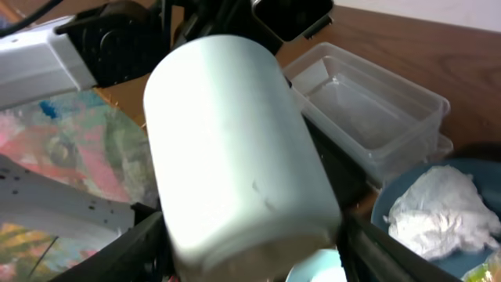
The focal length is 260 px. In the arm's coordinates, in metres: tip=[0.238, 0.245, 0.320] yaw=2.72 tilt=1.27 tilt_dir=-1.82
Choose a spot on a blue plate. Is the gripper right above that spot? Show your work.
Blue plate: pixel (484, 169)
Spot straight below the gripper: (247, 233)
Gap right in the image ≈ 0.182 m
Gap up in the image ≈ 0.157 m
Image right, in the arm's axes = (cos(yaw), sin(yaw)) = (cos(2.72), sin(2.72)) = (-0.912, 0.409)
Image up, in the arm's axes = (-sin(yaw), cos(yaw)) = (-0.409, -0.912)
Move = gap right · image right + gap up · image up = 0.182 · (-0.912, 0.409) + 0.157 · (-0.409, -0.912) = (-0.230, -0.069) m
Target = tip + move = (0.238, 0.245) + (-0.230, -0.069) = (0.008, 0.176) m
Distance to move = √((-0.230)² + (-0.069)²) = 0.240 m
Lined up (within 0.02 m)? 0.240 ≥ 0.02, so no
